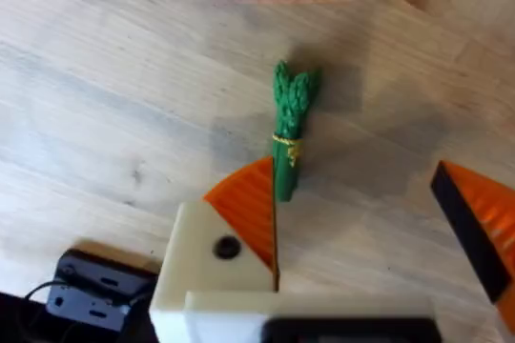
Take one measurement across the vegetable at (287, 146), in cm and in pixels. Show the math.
True span ≈ 9.9 cm
Edge pixels: (281, 201), (297, 73)
Span in the image = √((297 - 281)² + (201 - 73)²) = 129 px
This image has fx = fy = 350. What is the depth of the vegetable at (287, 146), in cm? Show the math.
Distance = focal length · true span / span in the image = 350 · 9.9 / 129 = 26.9 cm
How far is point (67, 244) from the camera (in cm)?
29.6
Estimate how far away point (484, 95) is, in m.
0.28
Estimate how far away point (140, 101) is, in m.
0.26
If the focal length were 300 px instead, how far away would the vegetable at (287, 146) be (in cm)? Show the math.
Distance = focal length · true span / span in the image = 300 · 9.9 / 129 = 23.0 cm
